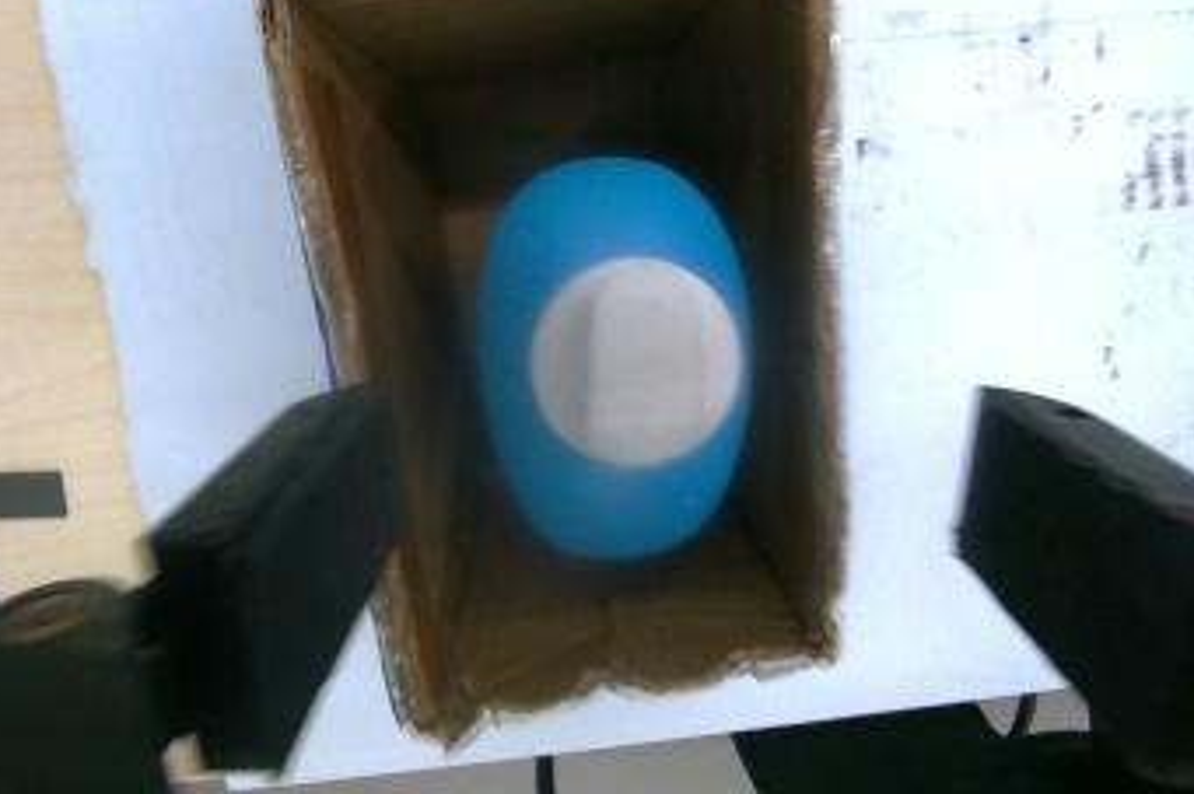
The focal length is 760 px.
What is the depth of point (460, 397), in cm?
26.6
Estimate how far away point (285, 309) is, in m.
0.313
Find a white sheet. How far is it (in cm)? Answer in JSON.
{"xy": [1087, 253], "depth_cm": 31.8}
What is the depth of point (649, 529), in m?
0.144
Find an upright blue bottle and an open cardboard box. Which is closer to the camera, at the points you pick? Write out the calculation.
Upright blue bottle: at (614, 362), depth ≈ 11.8 cm
Open cardboard box: at (358, 285), depth ≈ 15.4 cm
Comparison: 11.8 < 15.4
Closer to the camera: upright blue bottle
